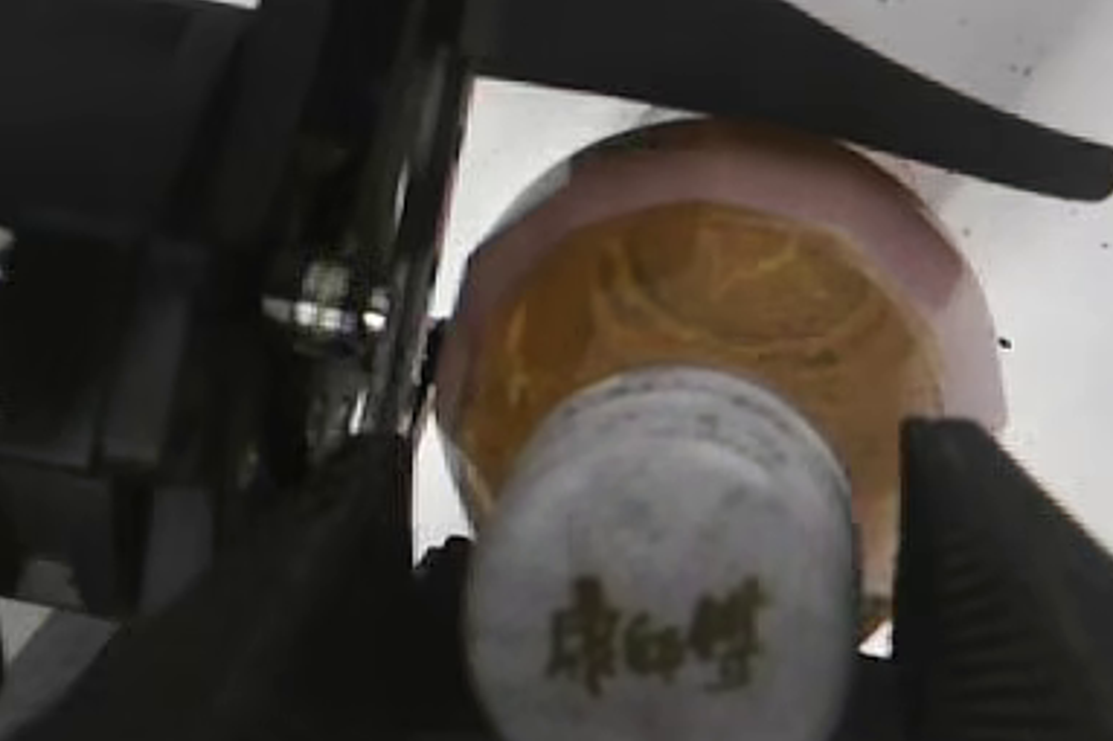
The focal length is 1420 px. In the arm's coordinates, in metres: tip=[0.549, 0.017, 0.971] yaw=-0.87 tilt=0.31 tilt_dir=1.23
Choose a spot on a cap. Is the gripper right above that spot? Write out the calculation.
Cap: at (661, 629)
Spot straight below the gripper: (658, 536)
Offset right in the picture ≈ 0.003 m
Offset up in the picture ≈ 0.002 m
Picture right, in the arm's axes = (cos(yaw), sin(yaw)) = (cos(-0.87), sin(-0.87)) = (0.645, -0.764)
Picture up, in the arm's axes = (-sin(yaw), cos(yaw)) = (0.764, 0.645)
Move = offset right × picture right + offset up × picture up = 0.003 × (0.645, -0.764) + 0.002 × (0.764, 0.645) = (0.003, -0.001) m
Target = tip + move = (0.549, 0.017) + (0.003, -0.001) = (0.552, 0.016) m
Distance to move = √(0.003² + (-0.001)²) = 0.003 m
Lined up (within 0.02 m)? 0.003 < 0.02, so yes
